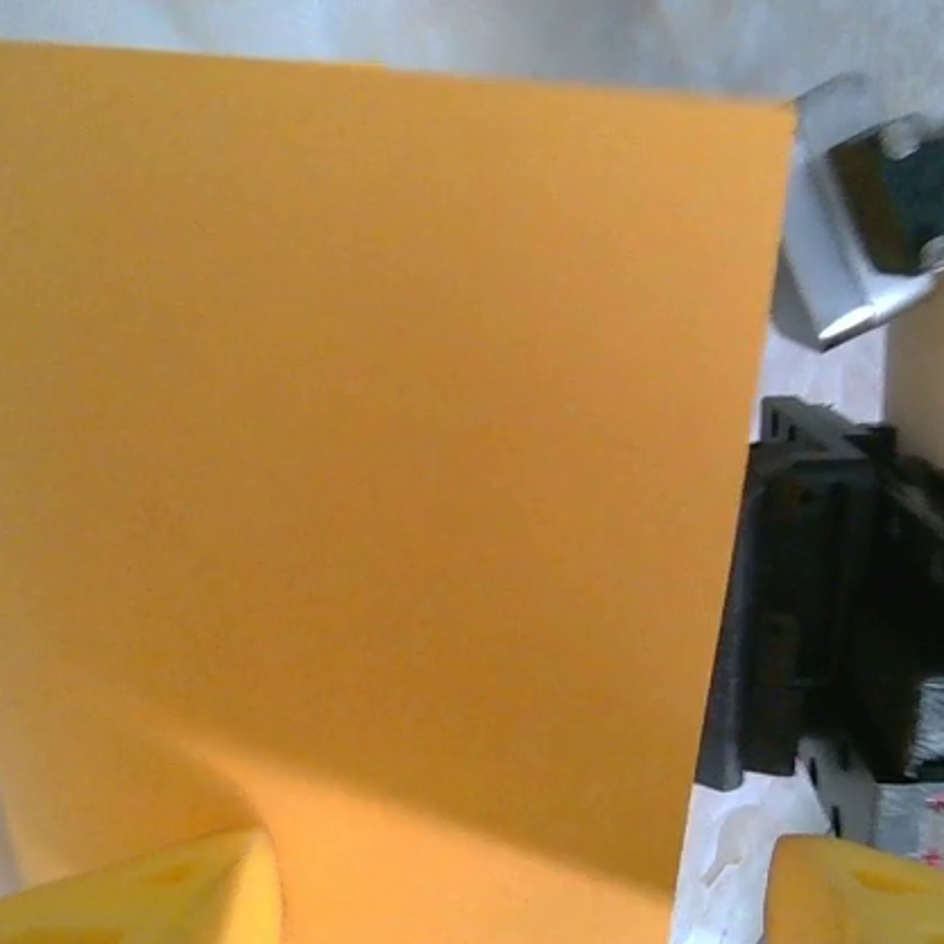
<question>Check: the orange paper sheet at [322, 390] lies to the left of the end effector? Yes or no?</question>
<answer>yes</answer>
